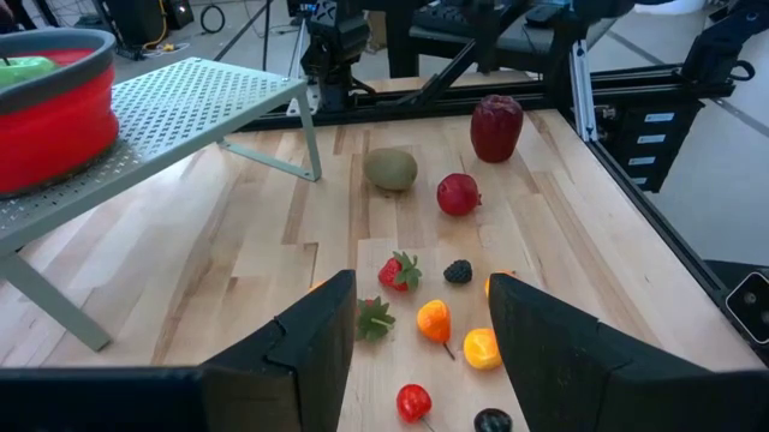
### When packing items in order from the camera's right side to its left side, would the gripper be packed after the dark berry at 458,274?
yes

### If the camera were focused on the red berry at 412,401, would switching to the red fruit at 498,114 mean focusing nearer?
no

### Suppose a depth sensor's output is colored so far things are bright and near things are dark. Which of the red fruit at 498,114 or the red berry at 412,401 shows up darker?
the red berry

